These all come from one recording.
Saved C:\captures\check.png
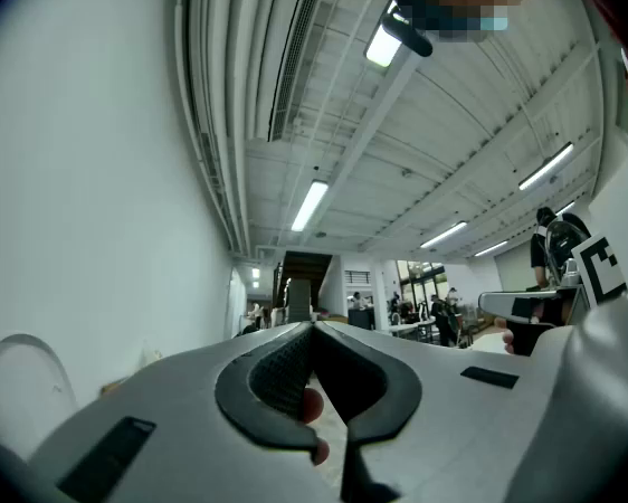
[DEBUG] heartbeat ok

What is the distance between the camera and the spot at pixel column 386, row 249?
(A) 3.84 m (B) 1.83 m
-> A
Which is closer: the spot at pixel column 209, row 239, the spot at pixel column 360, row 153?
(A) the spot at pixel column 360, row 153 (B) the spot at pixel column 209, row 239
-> A
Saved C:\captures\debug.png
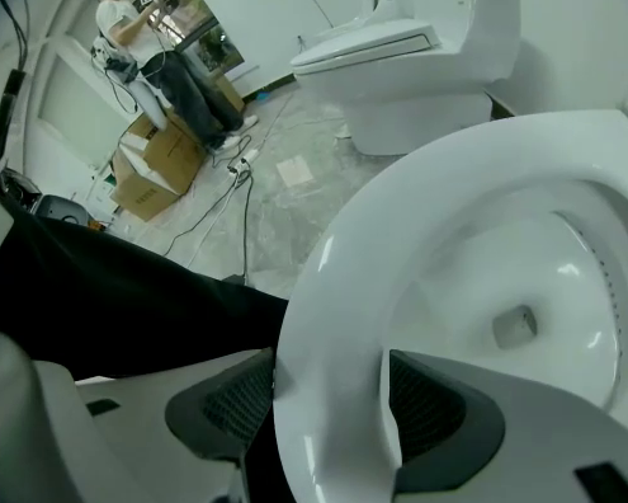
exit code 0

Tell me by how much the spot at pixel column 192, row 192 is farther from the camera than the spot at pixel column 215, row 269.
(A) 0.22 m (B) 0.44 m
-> B
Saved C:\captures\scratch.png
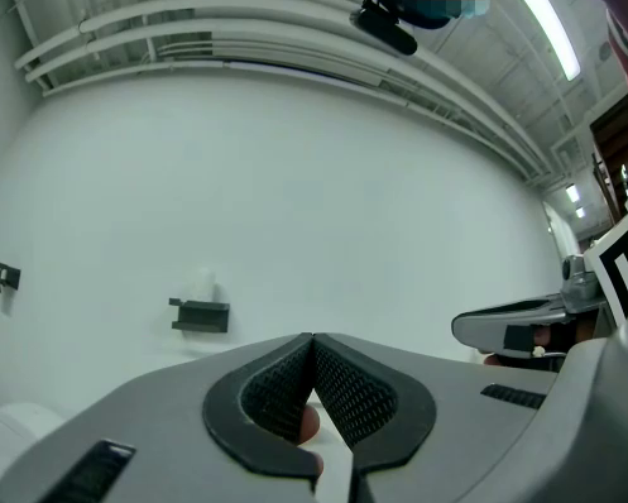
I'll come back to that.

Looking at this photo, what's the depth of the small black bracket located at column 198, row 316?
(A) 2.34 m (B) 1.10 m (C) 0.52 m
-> C
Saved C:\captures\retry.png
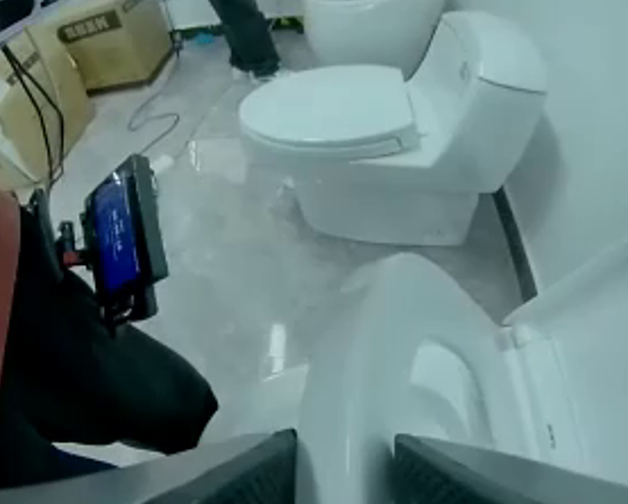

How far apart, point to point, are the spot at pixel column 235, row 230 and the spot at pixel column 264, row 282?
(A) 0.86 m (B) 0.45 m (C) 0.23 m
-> C
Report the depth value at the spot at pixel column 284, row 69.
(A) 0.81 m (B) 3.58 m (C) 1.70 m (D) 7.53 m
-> C
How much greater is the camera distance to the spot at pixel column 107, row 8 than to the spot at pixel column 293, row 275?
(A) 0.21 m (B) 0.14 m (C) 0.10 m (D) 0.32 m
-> D
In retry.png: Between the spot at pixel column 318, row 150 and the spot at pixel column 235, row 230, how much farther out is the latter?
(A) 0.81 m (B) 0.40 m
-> B
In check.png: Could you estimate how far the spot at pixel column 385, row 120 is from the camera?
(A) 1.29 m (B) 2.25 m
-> A
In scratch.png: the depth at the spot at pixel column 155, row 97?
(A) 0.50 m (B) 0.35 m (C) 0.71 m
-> C
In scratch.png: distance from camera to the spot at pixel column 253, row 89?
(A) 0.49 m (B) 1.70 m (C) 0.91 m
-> C
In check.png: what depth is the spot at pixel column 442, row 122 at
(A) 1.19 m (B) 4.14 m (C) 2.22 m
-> A
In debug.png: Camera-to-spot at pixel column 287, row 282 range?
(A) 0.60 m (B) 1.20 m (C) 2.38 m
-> A
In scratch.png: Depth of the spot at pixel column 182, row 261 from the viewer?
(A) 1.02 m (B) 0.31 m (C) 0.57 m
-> C
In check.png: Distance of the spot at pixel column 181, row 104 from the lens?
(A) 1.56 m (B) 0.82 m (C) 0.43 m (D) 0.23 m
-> B
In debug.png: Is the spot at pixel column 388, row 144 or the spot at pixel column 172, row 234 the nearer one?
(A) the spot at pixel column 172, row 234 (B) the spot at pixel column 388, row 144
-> B
